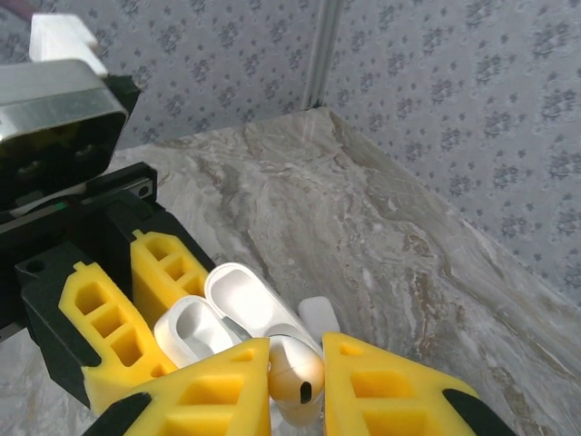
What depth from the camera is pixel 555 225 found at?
1.774 ft

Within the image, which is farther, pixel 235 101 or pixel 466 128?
pixel 235 101

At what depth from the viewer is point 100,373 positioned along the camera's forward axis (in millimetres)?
117

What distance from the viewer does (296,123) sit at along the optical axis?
0.795m

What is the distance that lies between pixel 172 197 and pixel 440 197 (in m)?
0.499

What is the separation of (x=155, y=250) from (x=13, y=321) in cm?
6.3

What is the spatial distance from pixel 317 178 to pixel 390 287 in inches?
9.84

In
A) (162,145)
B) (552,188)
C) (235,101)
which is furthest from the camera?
(235,101)

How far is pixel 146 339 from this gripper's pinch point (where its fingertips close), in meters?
0.066

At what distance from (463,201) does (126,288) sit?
2.088 feet

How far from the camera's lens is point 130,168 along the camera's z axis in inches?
7.01

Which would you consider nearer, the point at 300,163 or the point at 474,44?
the point at 474,44

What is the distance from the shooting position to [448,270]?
55.2 cm

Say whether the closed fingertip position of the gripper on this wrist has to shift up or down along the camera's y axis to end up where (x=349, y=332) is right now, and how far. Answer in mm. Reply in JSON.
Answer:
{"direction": "down", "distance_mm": 112}

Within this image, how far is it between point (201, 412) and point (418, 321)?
1.555 feet

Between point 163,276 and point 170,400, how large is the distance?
0.090 metres

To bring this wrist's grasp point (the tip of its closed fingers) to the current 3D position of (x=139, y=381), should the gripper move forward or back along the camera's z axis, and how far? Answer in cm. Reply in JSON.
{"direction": "forward", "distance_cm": 2.8}

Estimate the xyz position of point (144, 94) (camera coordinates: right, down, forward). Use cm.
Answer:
(-27.9, -23.2, 66.6)

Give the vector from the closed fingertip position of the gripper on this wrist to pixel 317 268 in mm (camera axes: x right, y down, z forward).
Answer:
(35, 38, 424)

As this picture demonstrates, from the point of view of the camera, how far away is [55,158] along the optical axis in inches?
4.40

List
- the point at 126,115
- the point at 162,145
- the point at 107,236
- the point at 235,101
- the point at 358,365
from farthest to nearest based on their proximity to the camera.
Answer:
the point at 235,101 → the point at 162,145 → the point at 107,236 → the point at 126,115 → the point at 358,365

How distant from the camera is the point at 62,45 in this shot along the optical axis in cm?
12.5

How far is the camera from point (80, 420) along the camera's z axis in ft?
1.128

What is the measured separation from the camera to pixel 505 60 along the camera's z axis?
52.8 cm

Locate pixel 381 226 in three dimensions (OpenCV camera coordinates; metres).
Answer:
(0.151, 0.015, 0.600)

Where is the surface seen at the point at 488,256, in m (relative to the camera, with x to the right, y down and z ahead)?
(0.327, 0.065, 0.586)

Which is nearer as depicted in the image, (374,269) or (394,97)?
(374,269)
